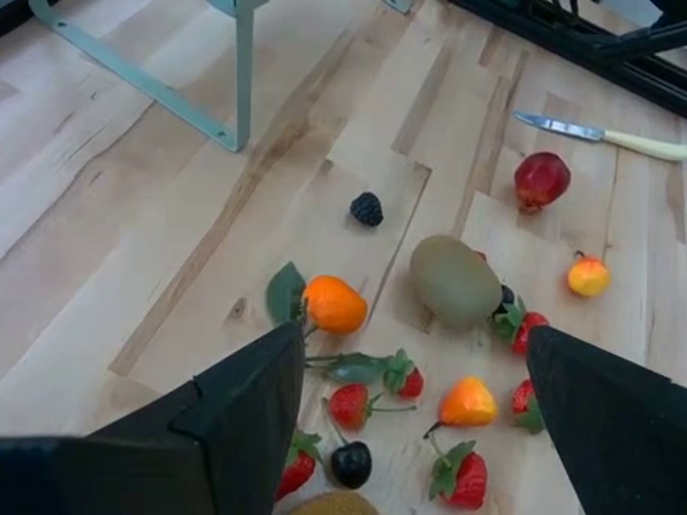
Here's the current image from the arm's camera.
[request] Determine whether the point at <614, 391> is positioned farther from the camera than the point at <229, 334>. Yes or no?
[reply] No.
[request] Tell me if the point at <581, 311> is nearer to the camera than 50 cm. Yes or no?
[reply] Yes.
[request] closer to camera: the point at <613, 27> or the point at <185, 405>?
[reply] The point at <185, 405>.
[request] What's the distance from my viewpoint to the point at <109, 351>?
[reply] 28.3 cm.
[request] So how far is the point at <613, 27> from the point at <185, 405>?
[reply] 76.7 cm.
